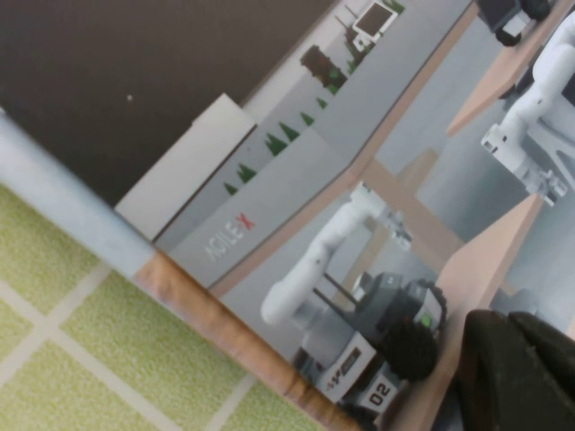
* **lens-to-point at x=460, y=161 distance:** 5 inches.
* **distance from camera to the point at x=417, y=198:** 5 inches.
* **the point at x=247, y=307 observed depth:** 5 inches.
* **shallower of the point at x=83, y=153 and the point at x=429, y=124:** The point at x=83, y=153.
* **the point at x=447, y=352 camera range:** 5 inches.
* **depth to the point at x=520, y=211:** 5 inches.
